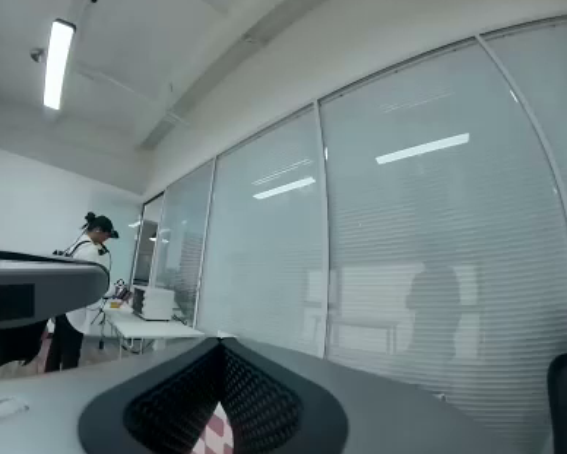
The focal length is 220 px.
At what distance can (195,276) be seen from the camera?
5.494ft

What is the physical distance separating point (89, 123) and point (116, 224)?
167.8 centimetres

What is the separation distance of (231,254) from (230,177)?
0.65 meters

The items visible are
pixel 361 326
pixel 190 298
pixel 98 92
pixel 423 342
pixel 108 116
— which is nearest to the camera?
pixel 423 342

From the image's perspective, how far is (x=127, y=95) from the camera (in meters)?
2.15

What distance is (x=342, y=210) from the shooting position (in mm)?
1124

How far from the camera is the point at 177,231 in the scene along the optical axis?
2034mm

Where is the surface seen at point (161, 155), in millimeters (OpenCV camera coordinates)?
(-1772, -1102, 2873)

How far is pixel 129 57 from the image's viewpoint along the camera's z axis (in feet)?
5.49

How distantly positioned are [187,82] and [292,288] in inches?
93.31

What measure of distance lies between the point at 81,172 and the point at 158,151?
124.1 cm

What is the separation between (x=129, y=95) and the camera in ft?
7.08

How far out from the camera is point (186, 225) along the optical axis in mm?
1953

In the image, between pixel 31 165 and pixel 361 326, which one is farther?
pixel 31 165

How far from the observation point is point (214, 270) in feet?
5.12

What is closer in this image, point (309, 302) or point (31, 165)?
point (309, 302)

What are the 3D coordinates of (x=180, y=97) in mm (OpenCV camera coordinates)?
(-1142, -1568, 2205)

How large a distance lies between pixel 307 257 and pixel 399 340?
0.57 metres

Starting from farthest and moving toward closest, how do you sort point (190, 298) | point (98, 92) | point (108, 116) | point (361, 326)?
point (108, 116) > point (98, 92) > point (190, 298) > point (361, 326)

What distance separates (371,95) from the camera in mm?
1146

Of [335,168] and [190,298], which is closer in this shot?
[335,168]

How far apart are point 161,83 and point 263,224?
7.398 ft

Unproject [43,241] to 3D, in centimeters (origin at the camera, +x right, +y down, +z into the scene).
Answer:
(-295.2, 16.6, 173.5)
